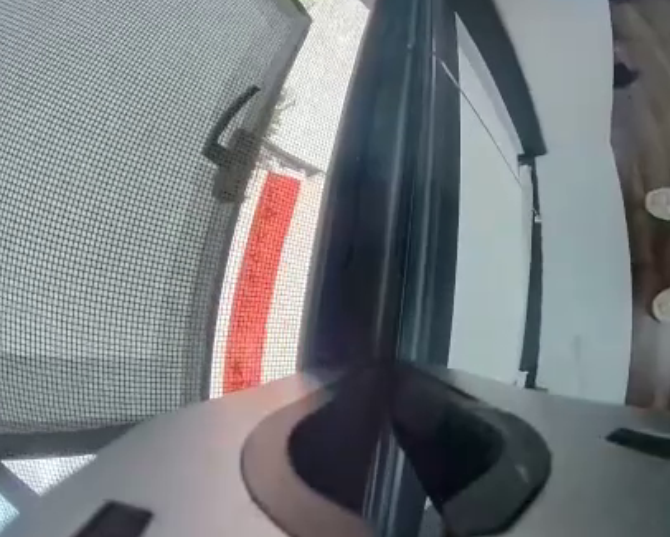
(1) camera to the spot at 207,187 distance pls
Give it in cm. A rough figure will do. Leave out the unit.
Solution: 35
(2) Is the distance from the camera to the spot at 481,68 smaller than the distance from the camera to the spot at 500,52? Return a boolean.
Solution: false
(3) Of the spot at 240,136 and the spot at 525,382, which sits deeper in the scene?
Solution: spot at 525,382
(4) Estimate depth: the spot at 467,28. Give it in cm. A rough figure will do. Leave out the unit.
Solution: 35
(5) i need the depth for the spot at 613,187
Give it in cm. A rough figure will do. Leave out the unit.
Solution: 50
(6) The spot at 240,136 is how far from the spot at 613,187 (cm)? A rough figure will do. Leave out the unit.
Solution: 111
